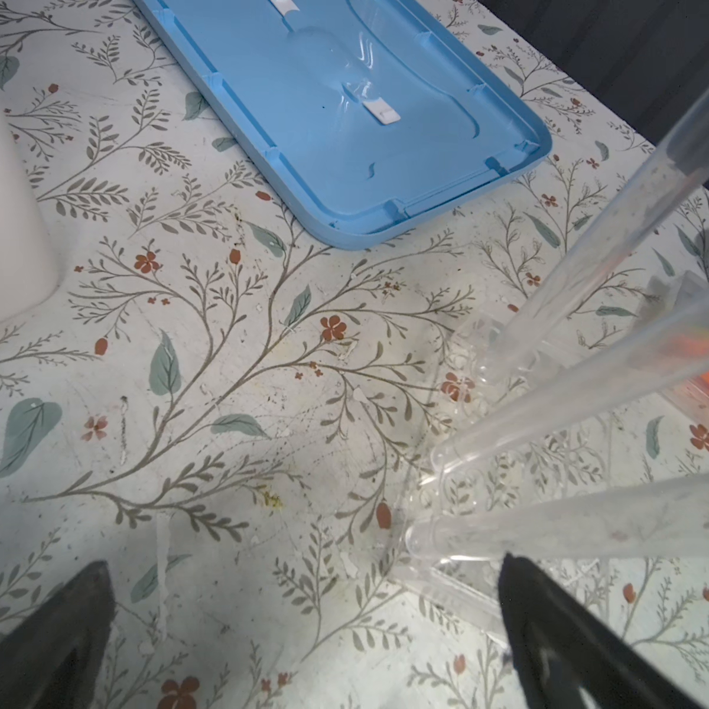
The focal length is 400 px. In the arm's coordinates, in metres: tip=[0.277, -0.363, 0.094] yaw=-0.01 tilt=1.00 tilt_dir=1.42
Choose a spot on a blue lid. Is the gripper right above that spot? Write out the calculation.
Blue lid: at (367, 114)
Where the gripper would land: (264, 590)
Gap right in the image ≈ 0.065 m
Gap up in the image ≈ 0.298 m
Image right, in the arm's axes = (cos(yaw), sin(yaw)) = (cos(-0.01), sin(-0.01)) = (1.000, -0.010)
Image up, in the arm's axes = (-sin(yaw), cos(yaw)) = (0.010, 1.000)
Move = gap right * image right + gap up * image up = 0.065 * (1.000, -0.010) + 0.298 * (0.010, 1.000) = (0.068, 0.297) m
Target = tip + move = (0.277, -0.363) + (0.068, 0.297) = (0.345, -0.066) m
Distance to move = sqrt(0.068^2 + 0.297^2) = 0.305 m
Lined up (within 0.02 m)? 0.305 >= 0.02, so no
